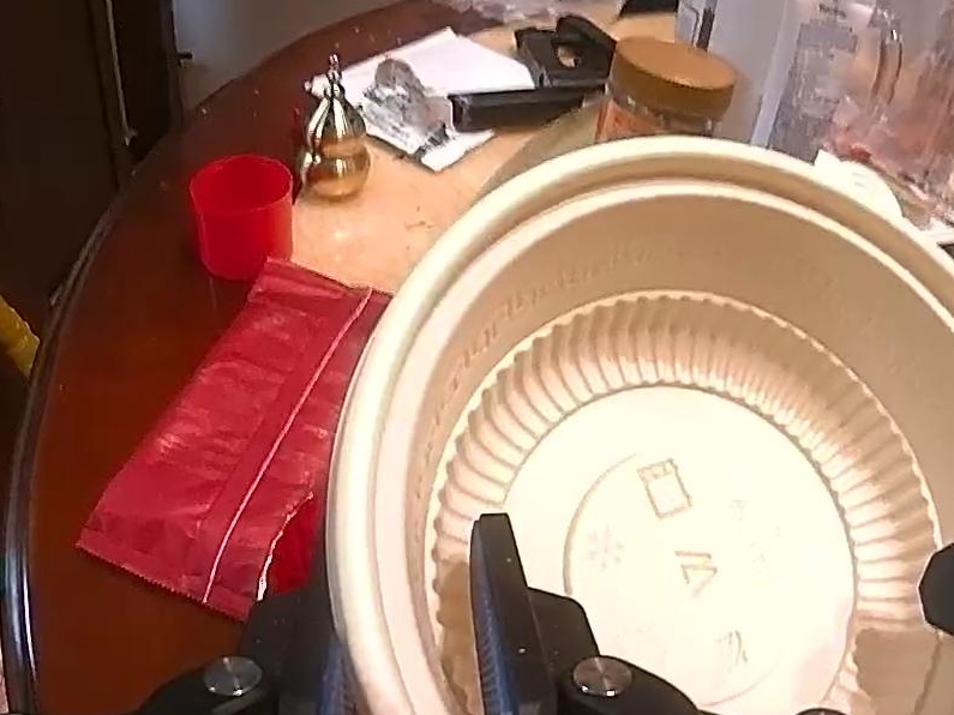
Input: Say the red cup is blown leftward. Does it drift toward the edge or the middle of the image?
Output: the edge
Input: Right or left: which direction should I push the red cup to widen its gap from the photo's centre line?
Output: left
